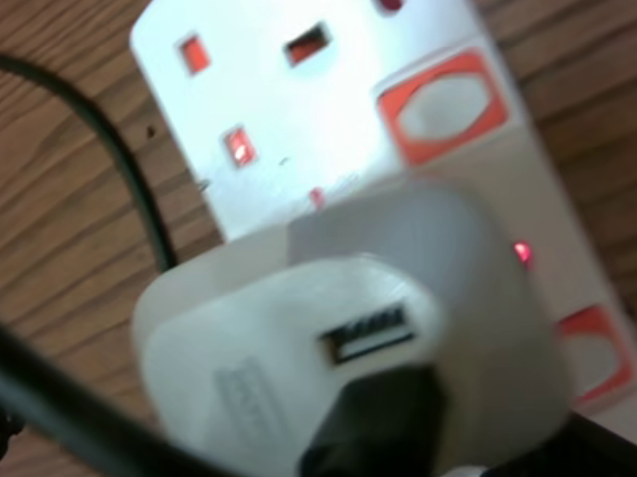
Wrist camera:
Input: Tell me the distance from the viewpoint to the spot at pixel [25, 190]. Use centimetres. Digits only.
Output: 15.0
Input: Compute the norm of the vector from the spot at pixel [611, 172] to the spot at pixel [581, 370]. Use centimetres. Digits only.
Output: 4.3
Input: How far from the camera would you say the spot at pixel [611, 172] is in centimetres? Digits only.
Output: 11.6
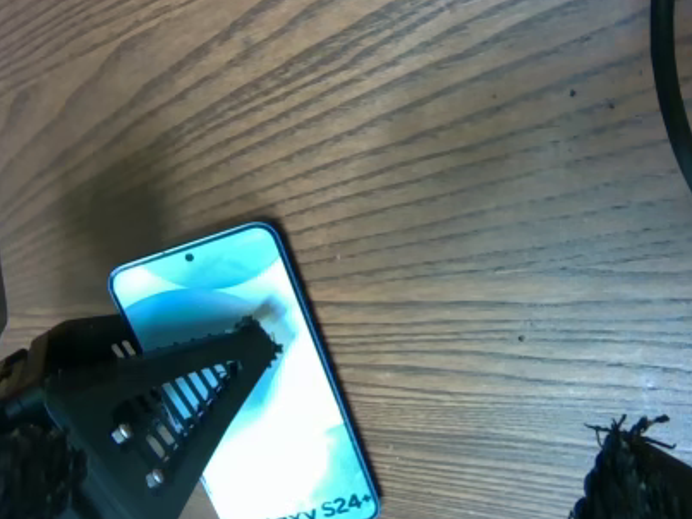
Input: Tell me the distance from the viewpoint to the spot at pixel [466, 155]. Use centimetres. Digits only.
Output: 18.4
Input: Compute the norm of the vector from the spot at pixel [553, 112] to the spot at pixel [297, 454]. Use centimetres. Digits only.
Output: 18.3
Input: How far from the camera would you say the spot at pixel [297, 454] is in centimetres? Digits only.
Output: 25.8
